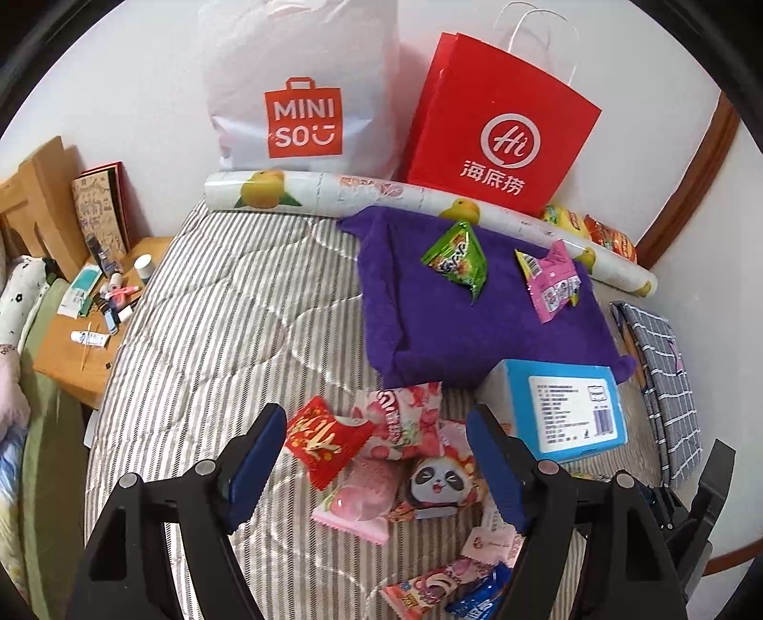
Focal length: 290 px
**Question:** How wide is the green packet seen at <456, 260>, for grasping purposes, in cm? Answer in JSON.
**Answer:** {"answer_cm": 6.6}

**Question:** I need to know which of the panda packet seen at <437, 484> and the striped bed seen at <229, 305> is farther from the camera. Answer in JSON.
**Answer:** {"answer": "striped bed"}

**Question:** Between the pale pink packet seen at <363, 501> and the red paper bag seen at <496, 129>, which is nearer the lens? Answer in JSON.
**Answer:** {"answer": "pale pink packet"}

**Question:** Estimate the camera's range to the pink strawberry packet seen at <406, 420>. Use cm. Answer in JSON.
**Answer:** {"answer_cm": 19.7}

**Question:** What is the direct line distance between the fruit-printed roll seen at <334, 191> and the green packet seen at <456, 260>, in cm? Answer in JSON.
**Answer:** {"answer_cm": 16.0}

